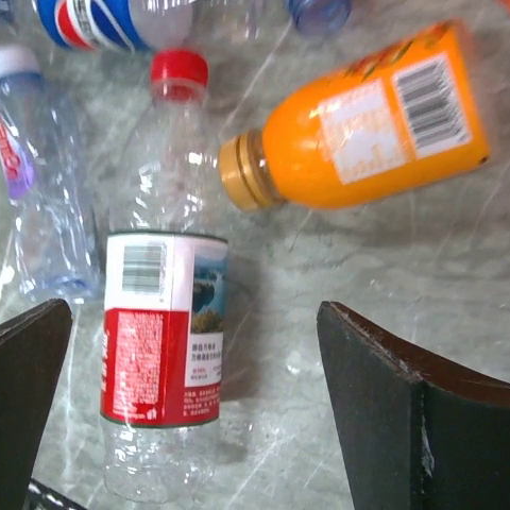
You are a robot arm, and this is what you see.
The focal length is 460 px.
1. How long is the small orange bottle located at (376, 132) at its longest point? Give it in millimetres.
114mm
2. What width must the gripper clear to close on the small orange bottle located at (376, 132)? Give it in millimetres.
57mm
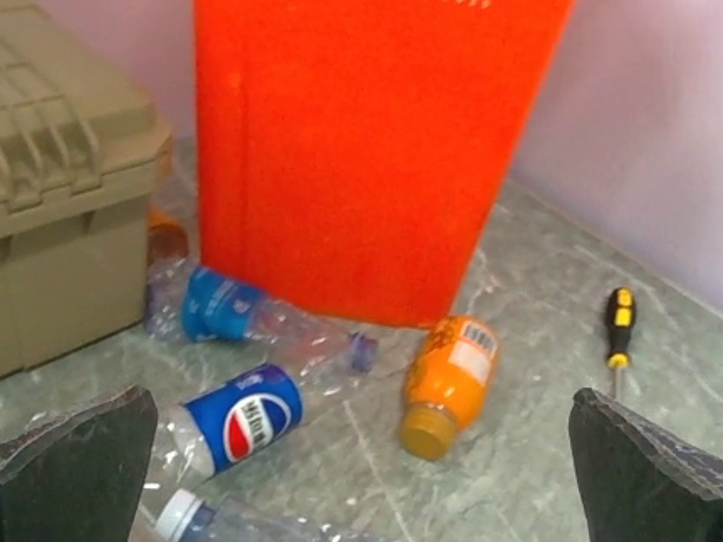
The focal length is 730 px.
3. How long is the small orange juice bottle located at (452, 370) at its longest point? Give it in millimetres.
121mm
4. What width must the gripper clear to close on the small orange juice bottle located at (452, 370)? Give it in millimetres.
64mm
